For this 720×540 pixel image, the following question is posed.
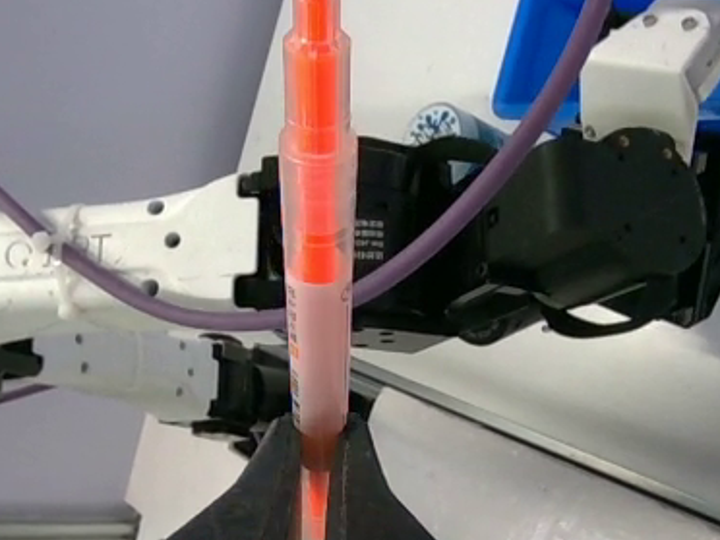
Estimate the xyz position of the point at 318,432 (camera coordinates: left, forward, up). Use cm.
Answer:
(0.7, 13.2, -2.9)

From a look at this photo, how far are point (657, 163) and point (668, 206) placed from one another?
1.6cm

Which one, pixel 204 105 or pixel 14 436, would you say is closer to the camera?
pixel 14 436

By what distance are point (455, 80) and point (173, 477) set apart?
552mm

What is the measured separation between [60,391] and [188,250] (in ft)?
2.157

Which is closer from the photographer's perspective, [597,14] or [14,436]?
[597,14]

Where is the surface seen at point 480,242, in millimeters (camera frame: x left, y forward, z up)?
(-47, 298, 10)

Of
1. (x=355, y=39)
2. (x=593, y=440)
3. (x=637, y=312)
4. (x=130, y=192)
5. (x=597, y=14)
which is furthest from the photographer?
(x=130, y=192)

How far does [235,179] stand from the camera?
31.0cm

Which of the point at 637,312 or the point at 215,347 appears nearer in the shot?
the point at 637,312

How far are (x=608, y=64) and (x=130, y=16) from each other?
0.669 m

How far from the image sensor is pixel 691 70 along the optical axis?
0.330m

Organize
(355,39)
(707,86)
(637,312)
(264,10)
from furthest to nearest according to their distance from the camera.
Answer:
(264,10), (355,39), (637,312), (707,86)

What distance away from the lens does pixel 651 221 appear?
272 mm

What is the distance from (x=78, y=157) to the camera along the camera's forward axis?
0.854 metres

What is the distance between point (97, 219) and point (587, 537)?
1.198 ft

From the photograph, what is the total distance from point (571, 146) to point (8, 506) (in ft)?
2.694

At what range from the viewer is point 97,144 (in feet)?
2.839

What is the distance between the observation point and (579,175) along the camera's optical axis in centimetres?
26.4

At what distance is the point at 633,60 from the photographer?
1.111 ft

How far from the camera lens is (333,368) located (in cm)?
12.7

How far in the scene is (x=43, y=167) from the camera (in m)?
0.833

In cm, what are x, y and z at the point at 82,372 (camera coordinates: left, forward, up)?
(17.6, 47.5, -6.5)
